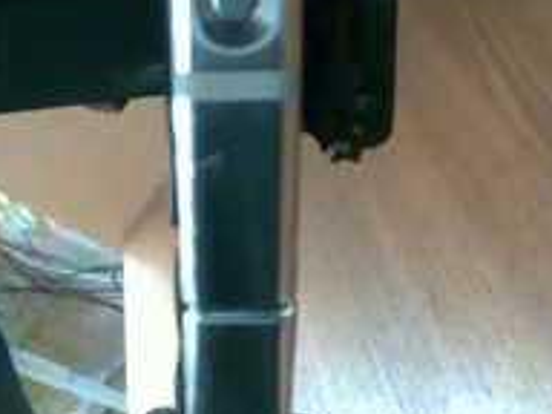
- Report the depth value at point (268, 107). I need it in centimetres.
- Estimated at 6.3 cm.
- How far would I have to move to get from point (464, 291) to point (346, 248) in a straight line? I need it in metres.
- Around 0.122 m, point to point.
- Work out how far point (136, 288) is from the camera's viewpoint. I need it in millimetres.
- Looks like 816 mm.
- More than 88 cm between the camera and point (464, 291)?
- no
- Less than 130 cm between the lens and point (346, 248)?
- yes
